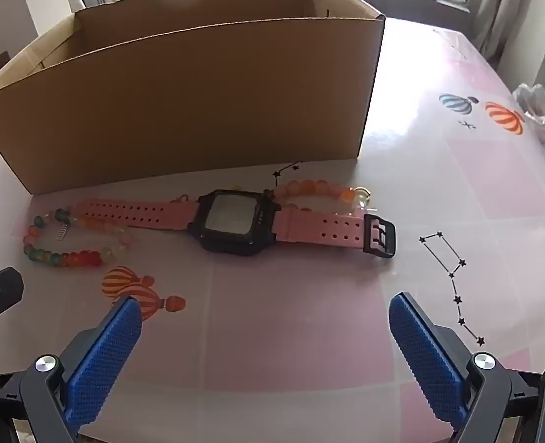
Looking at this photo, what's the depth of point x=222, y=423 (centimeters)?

About 14 centimeters.

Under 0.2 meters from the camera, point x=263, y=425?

Yes.

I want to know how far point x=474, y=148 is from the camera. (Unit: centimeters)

About 26 centimeters.

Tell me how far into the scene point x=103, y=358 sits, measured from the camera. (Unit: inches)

About 3 inches.

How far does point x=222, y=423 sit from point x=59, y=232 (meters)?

About 0.18 meters.

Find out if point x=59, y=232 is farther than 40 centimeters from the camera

No.

